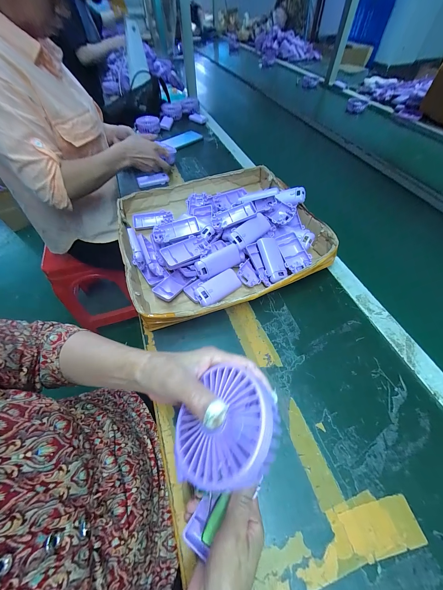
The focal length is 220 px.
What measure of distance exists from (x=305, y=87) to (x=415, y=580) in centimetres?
204.1

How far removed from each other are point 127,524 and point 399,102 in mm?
1671

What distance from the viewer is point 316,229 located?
484mm

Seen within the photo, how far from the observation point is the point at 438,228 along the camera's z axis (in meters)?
0.709

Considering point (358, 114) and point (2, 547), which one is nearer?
point (2, 547)

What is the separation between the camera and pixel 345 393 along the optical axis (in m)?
0.341

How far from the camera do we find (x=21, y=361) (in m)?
0.264

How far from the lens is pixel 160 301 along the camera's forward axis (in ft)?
1.396

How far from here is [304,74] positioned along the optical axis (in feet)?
4.533

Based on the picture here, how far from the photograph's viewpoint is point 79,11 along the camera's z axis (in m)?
1.464

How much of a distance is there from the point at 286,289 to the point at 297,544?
0.358 metres

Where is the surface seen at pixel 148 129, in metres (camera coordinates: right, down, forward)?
(-0.296, -0.674, 0.908)

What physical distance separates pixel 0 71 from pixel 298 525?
888 mm

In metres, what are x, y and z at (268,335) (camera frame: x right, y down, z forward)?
(0.084, 0.073, 0.398)

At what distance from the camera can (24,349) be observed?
0.268 metres

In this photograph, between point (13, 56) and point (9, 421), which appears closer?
point (9, 421)

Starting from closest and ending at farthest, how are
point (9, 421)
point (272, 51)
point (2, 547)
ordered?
point (2, 547) → point (9, 421) → point (272, 51)

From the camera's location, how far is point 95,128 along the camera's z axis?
0.637m

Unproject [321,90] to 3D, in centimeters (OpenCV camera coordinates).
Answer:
(61.4, -126.2, 137.6)

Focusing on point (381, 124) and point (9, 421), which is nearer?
point (9, 421)

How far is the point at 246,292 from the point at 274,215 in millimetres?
192

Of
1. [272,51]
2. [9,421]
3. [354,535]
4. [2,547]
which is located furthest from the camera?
[272,51]

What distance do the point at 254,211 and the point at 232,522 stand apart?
470 mm
